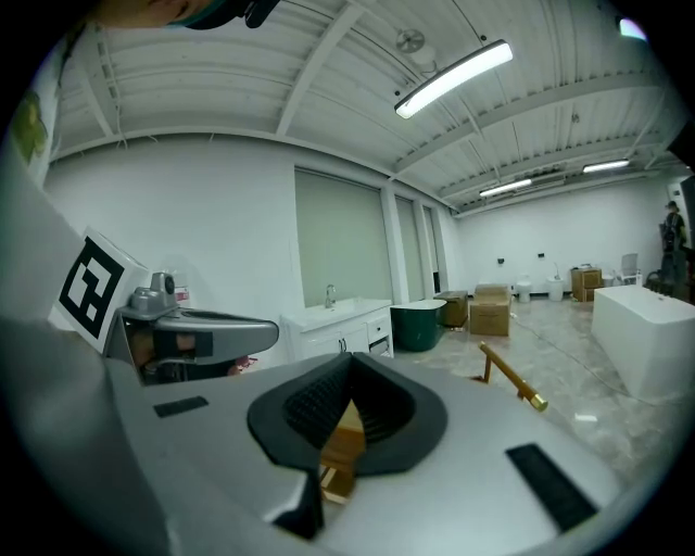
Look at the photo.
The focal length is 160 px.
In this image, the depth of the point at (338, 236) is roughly 6.8 feet.
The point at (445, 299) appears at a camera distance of 8.4 feet.
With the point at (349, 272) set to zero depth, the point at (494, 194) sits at 3.8 feet.
